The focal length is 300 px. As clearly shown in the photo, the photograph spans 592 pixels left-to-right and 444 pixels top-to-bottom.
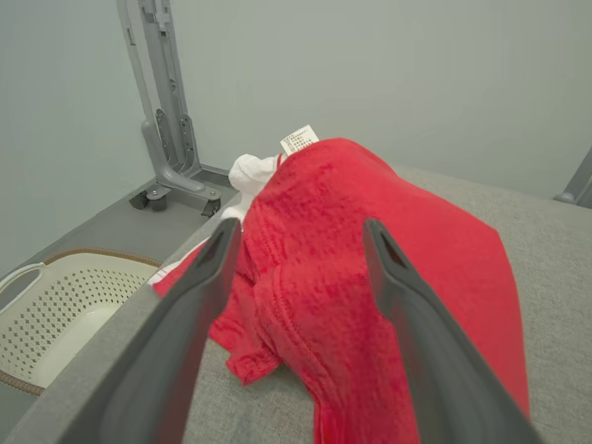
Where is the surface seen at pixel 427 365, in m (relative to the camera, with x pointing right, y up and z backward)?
(0.027, -0.029, -0.062)

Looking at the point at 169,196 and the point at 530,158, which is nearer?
the point at 530,158

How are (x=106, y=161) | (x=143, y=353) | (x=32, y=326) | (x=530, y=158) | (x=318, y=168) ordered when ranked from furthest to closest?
1. (x=106, y=161)
2. (x=530, y=158)
3. (x=32, y=326)
4. (x=318, y=168)
5. (x=143, y=353)

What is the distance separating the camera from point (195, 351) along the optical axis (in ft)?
0.23

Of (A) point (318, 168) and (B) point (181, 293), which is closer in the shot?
(B) point (181, 293)

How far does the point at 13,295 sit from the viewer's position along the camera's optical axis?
494mm

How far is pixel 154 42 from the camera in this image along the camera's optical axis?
2.430ft

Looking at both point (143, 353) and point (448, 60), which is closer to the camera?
point (143, 353)

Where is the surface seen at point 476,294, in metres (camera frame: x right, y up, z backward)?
(0.090, -0.036, -0.152)

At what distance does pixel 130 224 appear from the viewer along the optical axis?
0.86 metres

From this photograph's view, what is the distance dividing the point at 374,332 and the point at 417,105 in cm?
61.9

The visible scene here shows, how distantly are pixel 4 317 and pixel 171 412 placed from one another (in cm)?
62.5

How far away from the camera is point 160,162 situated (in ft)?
2.88

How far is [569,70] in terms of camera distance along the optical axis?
19.99 inches

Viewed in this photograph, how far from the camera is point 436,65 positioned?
582 mm

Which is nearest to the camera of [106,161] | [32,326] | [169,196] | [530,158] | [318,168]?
[318,168]

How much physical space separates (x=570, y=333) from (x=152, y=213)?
3.077ft

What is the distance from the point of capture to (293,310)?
163 mm

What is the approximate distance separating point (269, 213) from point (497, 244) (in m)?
0.14

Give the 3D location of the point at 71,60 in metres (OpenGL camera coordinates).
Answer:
(-0.458, 0.331, -0.583)

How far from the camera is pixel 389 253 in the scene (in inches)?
3.58

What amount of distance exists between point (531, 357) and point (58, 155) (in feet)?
2.69

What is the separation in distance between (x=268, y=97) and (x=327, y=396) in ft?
2.38
